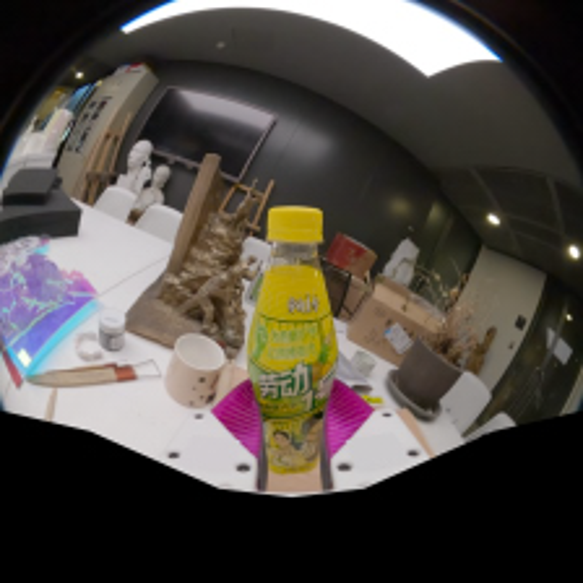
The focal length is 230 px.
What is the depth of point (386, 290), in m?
0.958
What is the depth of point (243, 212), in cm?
65.0
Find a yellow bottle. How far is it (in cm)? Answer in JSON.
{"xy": [292, 350], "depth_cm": 10.5}
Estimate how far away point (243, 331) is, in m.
0.510
